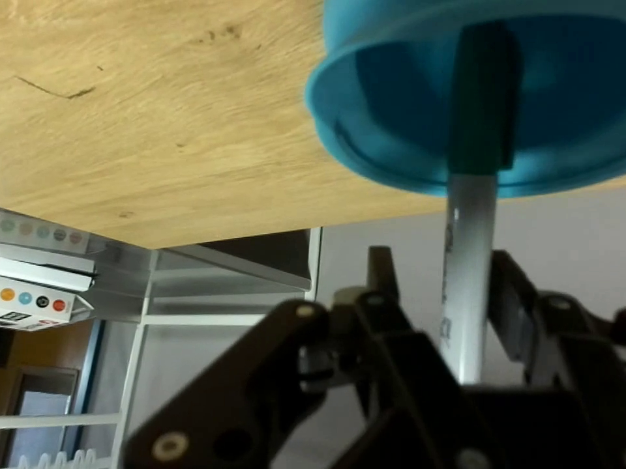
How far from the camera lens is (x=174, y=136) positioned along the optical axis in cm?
33.0

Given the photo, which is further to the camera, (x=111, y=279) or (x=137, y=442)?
(x=111, y=279)

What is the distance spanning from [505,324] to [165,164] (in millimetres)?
302

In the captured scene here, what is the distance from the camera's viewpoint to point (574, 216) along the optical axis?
0.661 m

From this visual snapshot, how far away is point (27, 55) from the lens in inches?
9.96

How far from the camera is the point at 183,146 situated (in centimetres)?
34.2

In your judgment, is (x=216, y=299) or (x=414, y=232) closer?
(x=414, y=232)

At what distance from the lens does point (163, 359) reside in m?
1.264

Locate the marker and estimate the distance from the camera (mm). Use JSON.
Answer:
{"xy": [473, 260], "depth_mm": 151}

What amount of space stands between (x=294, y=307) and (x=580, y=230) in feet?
2.137

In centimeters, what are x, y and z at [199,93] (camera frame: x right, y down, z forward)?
(-6.4, -8.0, 27.5)

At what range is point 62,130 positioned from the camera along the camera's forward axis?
0.335 metres

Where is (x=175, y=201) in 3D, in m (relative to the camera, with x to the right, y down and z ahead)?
(-0.128, -0.031, 0.456)

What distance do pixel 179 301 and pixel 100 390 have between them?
65.9 centimetres

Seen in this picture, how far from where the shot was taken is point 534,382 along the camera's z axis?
12.0 centimetres

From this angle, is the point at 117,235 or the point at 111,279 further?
the point at 111,279

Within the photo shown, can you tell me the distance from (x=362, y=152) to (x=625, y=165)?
8.2cm

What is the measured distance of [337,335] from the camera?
0.392 ft

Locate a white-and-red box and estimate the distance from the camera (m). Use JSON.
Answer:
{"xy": [18, 303], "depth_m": 0.905}
